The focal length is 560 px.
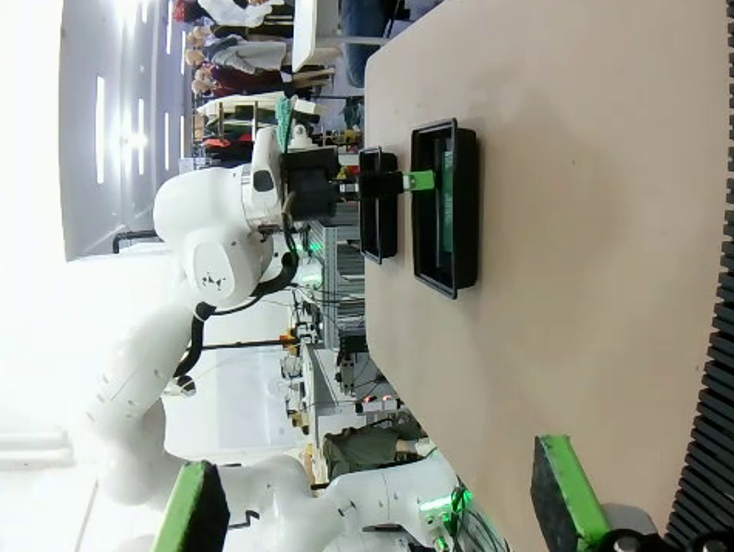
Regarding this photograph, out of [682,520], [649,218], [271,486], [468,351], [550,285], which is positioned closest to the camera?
[682,520]

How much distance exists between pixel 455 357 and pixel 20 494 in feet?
14.836

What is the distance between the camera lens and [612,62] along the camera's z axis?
1.128 ft

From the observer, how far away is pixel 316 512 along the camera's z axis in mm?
968

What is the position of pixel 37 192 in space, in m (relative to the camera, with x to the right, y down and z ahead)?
(-2.540, -0.674, 3.774)

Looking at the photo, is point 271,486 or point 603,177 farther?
point 271,486

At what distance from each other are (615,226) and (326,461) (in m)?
2.853

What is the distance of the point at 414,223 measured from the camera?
0.729 m

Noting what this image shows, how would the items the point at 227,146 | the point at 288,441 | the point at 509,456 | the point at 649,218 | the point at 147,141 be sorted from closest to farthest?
the point at 649,218, the point at 509,456, the point at 288,441, the point at 227,146, the point at 147,141

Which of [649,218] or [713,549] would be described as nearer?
[713,549]

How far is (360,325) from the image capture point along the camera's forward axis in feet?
9.354

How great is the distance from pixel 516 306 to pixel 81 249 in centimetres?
460.7

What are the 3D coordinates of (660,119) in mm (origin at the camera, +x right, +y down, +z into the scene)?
(180, -100, 305)

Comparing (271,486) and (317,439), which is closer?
(271,486)

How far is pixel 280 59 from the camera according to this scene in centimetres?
530.8

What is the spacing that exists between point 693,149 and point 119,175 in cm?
597.4

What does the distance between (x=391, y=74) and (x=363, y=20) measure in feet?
6.212

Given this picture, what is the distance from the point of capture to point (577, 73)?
0.388m

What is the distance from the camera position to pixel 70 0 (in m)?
3.673

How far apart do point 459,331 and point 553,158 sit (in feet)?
0.919

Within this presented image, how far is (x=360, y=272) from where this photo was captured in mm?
2764

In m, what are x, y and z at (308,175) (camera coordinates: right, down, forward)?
(-0.070, -0.119, 0.655)

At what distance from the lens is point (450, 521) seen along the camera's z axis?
1.001 metres
